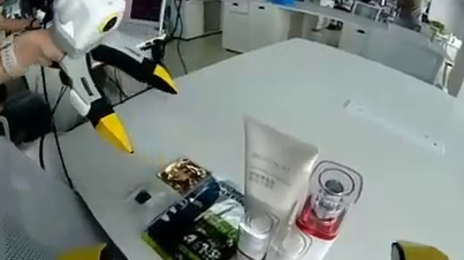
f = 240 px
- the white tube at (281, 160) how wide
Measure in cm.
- approximately 5.0cm
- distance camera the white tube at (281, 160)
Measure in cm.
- approximately 17.5cm
